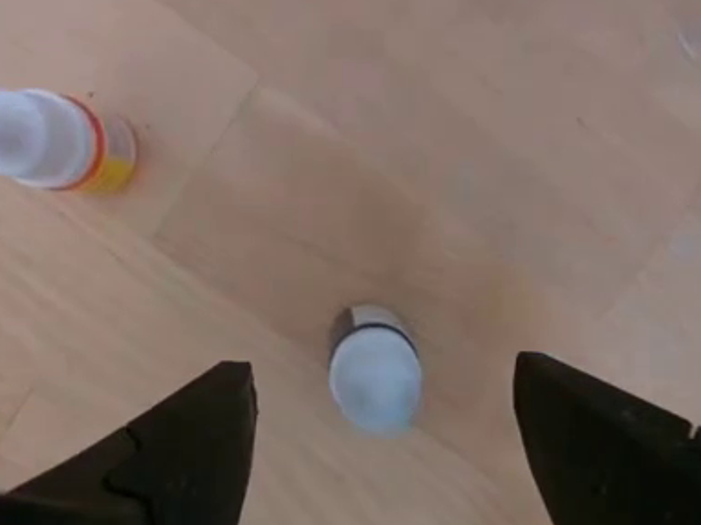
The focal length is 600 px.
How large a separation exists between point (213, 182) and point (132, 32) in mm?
38

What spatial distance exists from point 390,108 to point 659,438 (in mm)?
89

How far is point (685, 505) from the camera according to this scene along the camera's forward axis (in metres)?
0.064

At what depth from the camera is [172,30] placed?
132 mm

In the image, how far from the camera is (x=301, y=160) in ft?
0.445

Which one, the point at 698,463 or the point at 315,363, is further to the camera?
the point at 315,363

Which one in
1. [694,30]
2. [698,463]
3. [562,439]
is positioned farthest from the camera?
[694,30]

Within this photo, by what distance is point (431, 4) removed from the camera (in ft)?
0.434

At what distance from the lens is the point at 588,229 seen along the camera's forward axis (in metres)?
0.139

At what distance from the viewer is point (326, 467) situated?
0.144m

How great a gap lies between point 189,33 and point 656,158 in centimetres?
11.0

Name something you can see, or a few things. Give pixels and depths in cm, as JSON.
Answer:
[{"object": "orange bottle", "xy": [44, 139], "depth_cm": 9.6}]

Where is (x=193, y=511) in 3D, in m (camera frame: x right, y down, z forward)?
(-0.019, 0.030, 0.069)

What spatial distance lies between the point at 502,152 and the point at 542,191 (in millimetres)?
13

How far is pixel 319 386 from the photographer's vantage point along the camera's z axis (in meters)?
0.142

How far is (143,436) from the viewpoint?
6.9 cm

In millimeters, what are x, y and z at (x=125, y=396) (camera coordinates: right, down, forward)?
(-55, 33, 141)

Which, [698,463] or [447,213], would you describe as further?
[447,213]
